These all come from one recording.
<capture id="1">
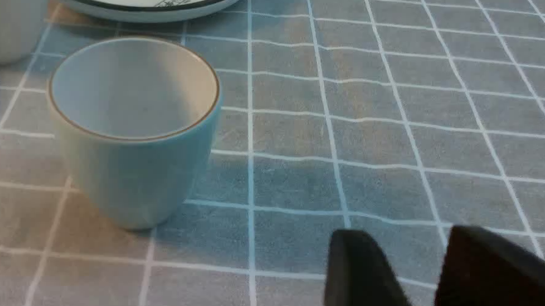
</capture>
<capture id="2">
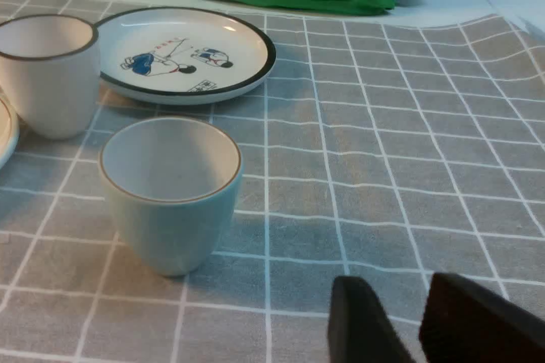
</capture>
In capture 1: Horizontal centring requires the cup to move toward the right.
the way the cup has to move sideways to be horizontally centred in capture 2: right.
